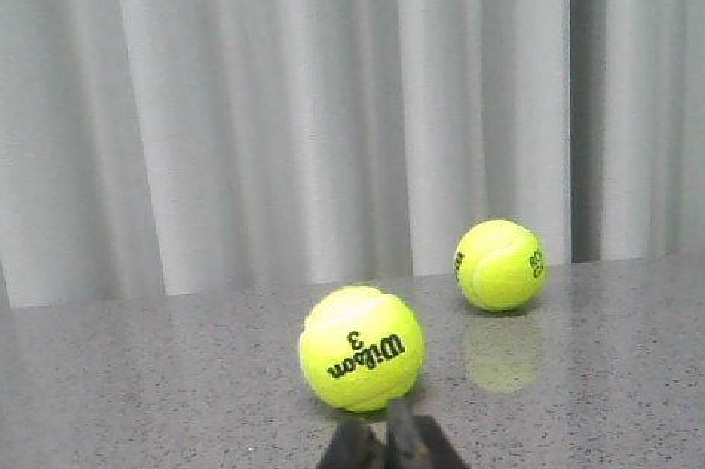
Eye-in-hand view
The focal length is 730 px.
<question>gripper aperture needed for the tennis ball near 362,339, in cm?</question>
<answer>6.5 cm or so.</answer>
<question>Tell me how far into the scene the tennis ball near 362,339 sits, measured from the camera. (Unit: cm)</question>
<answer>Approximately 37.1 cm.</answer>
